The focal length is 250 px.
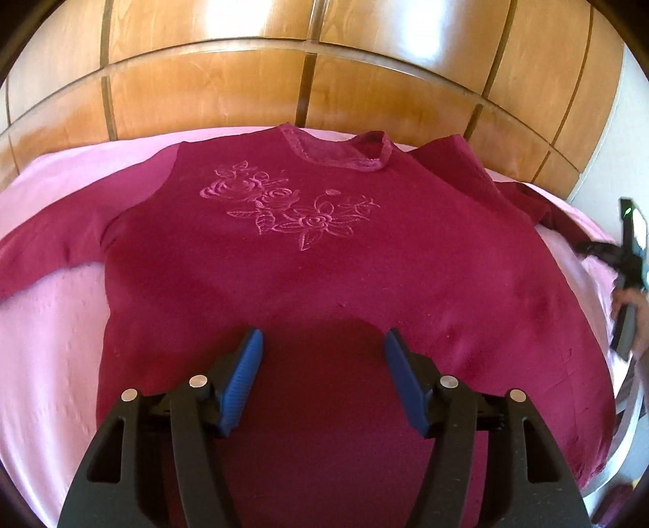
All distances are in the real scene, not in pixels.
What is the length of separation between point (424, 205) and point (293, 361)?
18.5 cm

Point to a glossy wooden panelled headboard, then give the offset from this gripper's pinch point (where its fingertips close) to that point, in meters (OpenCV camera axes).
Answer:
(308, 81), offset (-0.029, -0.382, 0.225)

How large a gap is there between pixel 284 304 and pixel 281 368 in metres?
0.035

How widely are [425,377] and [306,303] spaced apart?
0.075 metres

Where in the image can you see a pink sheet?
[48,349]

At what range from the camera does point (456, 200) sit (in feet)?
0.768

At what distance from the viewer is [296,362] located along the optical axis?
0.114m

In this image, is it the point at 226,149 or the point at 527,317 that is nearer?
the point at 527,317

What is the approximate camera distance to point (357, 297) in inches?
5.53

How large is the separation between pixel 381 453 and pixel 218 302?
0.364ft

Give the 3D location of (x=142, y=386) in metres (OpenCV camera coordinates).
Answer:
(-0.087, 0.054, 0.088)

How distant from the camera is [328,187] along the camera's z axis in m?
0.212

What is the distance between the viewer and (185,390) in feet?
0.217

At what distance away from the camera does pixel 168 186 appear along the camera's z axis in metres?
0.176

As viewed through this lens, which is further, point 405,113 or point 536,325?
point 405,113

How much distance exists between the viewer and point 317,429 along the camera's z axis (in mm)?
96

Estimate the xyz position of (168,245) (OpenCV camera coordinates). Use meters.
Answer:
(-0.101, -0.018, 0.139)

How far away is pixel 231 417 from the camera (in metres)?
0.068

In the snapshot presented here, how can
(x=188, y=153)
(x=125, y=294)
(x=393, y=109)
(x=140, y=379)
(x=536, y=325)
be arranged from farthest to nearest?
(x=393, y=109) → (x=188, y=153) → (x=536, y=325) → (x=125, y=294) → (x=140, y=379)
